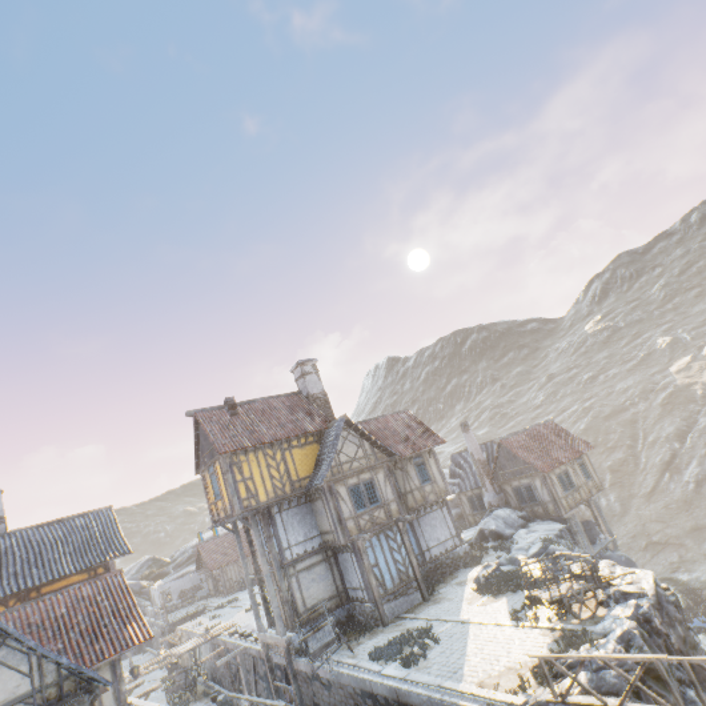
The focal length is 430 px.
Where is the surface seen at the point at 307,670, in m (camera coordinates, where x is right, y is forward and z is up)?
(-2.06, 18.37, -14.09)

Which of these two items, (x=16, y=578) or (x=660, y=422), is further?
(x=660, y=422)

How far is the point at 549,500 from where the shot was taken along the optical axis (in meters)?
29.5

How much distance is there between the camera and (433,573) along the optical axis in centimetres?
2387

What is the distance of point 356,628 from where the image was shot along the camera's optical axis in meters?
20.2

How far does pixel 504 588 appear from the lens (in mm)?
18712

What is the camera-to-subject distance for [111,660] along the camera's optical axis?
16.3m

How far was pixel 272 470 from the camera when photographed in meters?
22.0

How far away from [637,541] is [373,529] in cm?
3470

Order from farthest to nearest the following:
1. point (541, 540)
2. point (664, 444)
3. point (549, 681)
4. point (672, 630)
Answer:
point (664, 444) → point (541, 540) → point (672, 630) → point (549, 681)

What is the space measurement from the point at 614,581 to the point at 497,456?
1669 cm

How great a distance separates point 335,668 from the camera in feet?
55.3

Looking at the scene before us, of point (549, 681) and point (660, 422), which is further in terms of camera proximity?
point (660, 422)

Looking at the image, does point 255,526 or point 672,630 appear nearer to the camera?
point 672,630

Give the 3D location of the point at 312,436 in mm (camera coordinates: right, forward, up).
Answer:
(-2371, 24178, -4921)

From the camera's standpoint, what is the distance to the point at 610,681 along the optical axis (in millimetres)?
10508

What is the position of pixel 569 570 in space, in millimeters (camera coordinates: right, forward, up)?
(7244, 14391, -7420)

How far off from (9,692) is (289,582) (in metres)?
11.5

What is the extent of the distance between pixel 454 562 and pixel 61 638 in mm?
19453

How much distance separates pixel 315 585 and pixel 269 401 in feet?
33.9

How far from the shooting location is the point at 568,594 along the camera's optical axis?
14215 millimetres

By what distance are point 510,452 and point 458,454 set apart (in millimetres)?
7640

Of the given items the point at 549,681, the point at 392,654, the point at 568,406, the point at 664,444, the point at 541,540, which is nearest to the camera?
the point at 549,681
